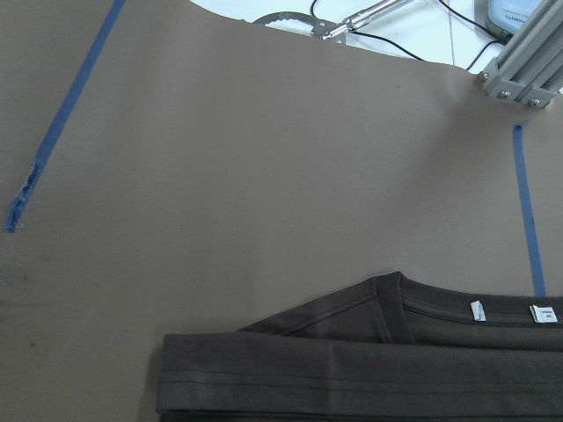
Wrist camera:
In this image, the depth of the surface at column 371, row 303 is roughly 11.7 inches.
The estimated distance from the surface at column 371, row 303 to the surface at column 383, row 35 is 17.3 inches.
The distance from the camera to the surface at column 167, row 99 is 13.7 inches.
